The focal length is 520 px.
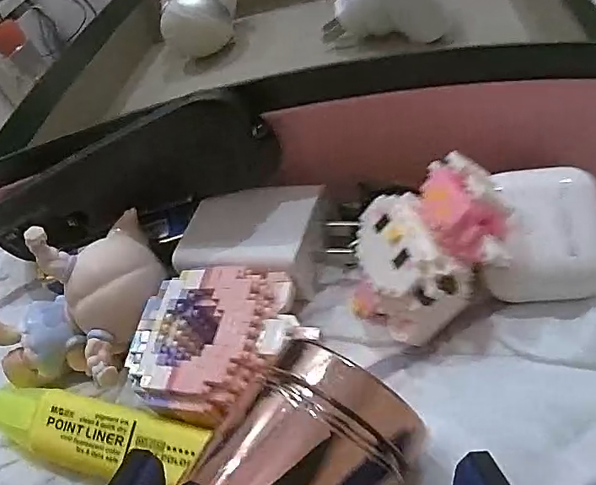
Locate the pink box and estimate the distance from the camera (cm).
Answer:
(452, 126), 16.9 cm

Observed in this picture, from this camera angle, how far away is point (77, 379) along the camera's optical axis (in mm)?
182

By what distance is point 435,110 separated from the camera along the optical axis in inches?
6.52

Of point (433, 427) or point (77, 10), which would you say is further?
point (77, 10)

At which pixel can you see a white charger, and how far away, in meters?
(256, 240), 0.175 meters

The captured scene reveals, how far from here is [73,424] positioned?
153 mm

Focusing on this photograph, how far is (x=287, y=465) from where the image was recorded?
0.334 ft

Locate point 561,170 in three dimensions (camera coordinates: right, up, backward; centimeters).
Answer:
(8.3, 2.6, -15.1)

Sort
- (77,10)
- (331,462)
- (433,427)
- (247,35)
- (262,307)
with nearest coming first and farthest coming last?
(331,462)
(433,427)
(262,307)
(247,35)
(77,10)

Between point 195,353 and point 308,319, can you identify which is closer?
point 195,353

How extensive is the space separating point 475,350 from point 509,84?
85 millimetres

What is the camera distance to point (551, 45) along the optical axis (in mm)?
142

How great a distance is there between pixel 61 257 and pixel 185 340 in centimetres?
6.0

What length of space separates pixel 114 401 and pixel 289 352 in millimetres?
83

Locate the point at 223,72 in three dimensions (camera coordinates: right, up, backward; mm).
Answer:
(-45, 106, -306)

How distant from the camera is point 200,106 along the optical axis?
0.526 ft

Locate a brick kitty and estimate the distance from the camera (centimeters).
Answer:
[426,257], 14.0 centimeters

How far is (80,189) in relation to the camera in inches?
7.51

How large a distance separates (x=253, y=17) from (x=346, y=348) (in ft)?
0.938

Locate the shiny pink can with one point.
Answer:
[307, 483]

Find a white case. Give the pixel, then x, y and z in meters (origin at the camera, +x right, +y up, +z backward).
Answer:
[556,234], at (0.076, 0.004, -0.140)

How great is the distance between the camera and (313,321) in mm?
168
